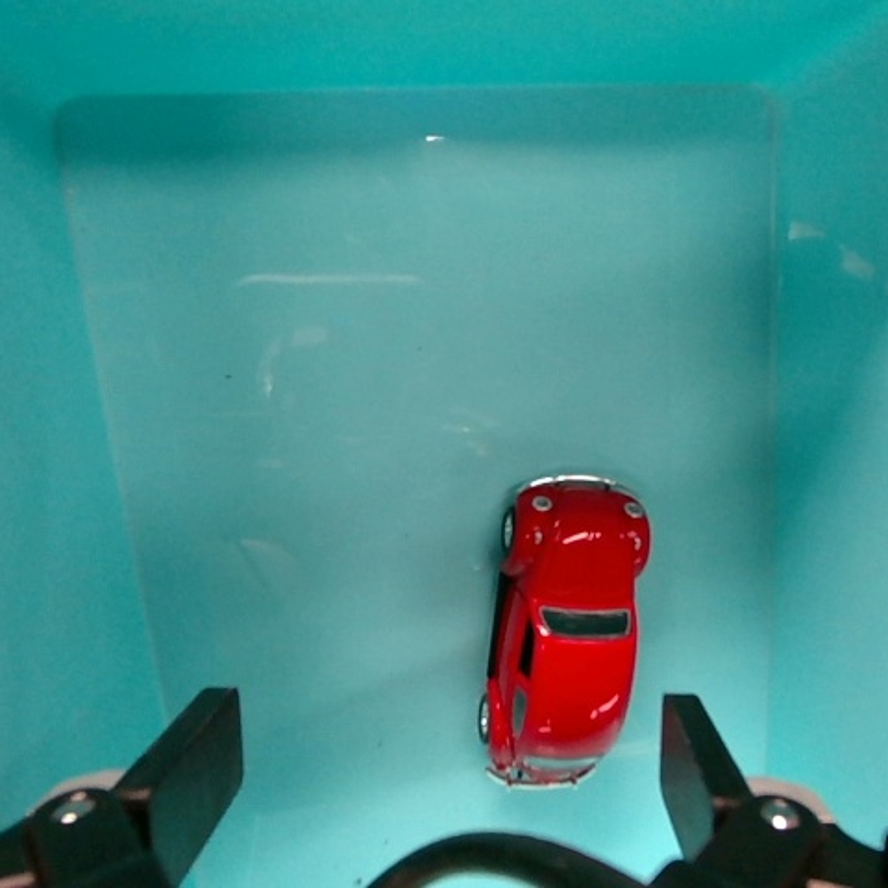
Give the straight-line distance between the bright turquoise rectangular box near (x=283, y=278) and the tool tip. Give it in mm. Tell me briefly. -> Roughly 132 mm.
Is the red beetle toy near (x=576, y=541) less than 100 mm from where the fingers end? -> yes
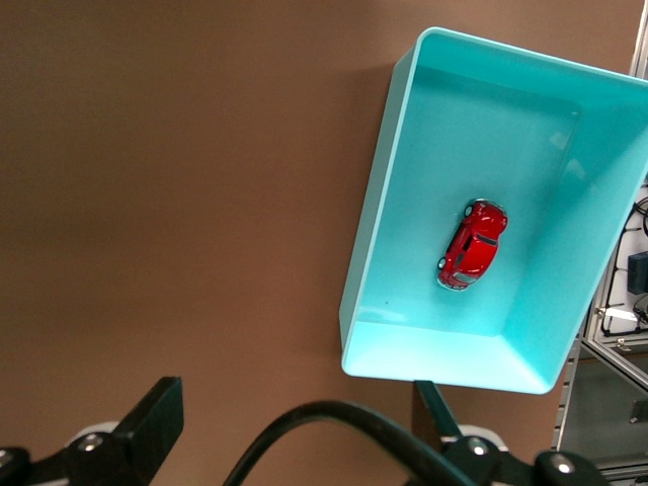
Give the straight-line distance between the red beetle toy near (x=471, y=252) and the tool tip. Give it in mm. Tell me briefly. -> Roughly 328 mm.
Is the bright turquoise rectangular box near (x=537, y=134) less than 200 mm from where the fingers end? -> no
